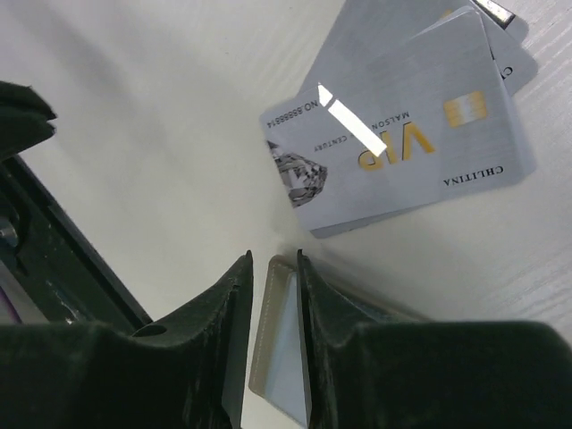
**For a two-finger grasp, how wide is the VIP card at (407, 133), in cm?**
My estimate is 5.4cm.

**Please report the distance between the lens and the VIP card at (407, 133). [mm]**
Roughly 124mm.

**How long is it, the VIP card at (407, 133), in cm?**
Roughly 8.6cm at its longest.

